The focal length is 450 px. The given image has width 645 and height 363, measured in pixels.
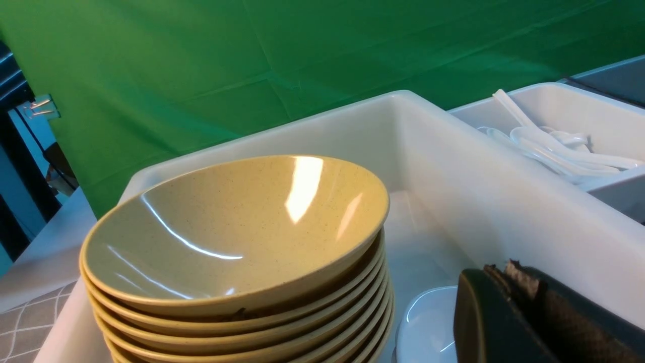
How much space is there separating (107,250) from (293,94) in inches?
16.12

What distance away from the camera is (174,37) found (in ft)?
2.080

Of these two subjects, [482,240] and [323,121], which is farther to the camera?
[323,121]

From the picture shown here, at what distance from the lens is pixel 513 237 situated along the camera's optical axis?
41.1cm

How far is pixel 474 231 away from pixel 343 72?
1.048 feet

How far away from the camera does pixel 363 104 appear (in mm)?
659

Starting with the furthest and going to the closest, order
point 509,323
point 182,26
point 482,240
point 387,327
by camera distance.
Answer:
point 182,26 → point 482,240 → point 387,327 → point 509,323

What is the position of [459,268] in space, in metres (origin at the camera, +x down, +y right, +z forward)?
(0.094, 0.153, 0.520)

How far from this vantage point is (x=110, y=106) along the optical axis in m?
0.667

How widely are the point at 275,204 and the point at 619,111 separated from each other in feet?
1.501

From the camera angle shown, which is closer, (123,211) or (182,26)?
(123,211)

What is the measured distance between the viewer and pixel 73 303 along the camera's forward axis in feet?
1.191

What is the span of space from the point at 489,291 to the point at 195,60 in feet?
2.050

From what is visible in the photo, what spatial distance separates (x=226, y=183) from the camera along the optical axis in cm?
43.9

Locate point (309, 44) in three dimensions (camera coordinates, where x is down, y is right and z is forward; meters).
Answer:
(-0.205, -0.022, 0.656)

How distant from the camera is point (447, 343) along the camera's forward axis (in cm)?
33.3

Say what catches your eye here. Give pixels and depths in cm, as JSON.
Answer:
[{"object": "stacked bowls", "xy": [237, 237], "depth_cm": 42.7}]

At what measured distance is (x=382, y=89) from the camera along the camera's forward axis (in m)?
0.700
